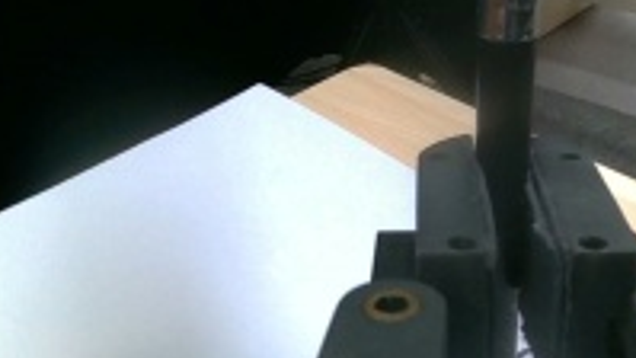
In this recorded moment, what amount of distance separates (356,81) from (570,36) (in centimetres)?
149.9

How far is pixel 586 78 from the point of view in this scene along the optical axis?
5.565 feet

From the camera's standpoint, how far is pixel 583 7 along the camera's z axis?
6.206ft

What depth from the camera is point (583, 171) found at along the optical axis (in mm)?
89

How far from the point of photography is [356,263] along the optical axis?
37.6cm

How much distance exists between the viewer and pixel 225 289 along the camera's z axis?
0.384 meters

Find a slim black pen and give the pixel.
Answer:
(512,11)

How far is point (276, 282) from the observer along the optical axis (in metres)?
0.378

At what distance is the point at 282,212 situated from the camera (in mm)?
425

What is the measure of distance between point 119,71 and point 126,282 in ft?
1.512

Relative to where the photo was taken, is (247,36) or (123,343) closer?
(123,343)

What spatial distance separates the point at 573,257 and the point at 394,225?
0.322 metres

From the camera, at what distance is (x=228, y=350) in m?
0.350

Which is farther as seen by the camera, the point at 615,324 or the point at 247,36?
the point at 247,36

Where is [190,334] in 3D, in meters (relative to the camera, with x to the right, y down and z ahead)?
(-0.061, 0.077, 0.363)

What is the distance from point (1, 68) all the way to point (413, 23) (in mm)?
593

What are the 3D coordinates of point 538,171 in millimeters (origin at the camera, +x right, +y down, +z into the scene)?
(30, -1, 91)

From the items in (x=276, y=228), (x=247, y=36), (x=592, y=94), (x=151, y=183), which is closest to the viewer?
(x=276, y=228)
